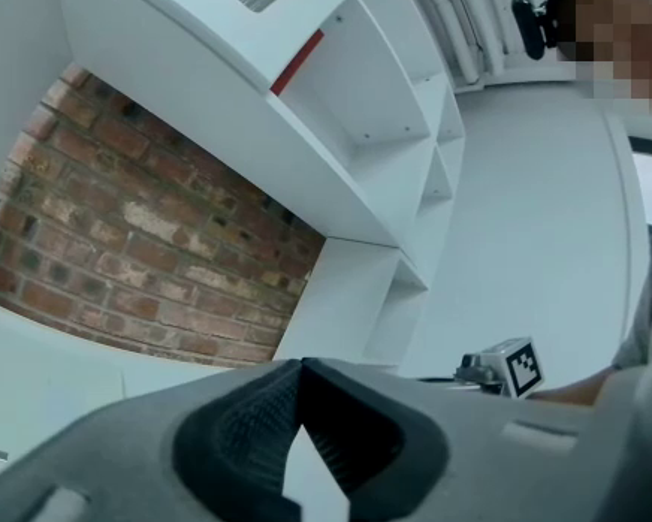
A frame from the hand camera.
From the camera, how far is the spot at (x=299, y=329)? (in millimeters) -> 569 mm
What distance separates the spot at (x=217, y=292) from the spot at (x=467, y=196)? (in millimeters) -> 1178 mm
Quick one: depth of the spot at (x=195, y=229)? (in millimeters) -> 445 mm
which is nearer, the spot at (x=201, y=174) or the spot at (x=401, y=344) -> The spot at (x=201, y=174)
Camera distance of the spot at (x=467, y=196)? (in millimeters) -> 1030 mm
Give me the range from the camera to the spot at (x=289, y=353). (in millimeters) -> 557 mm
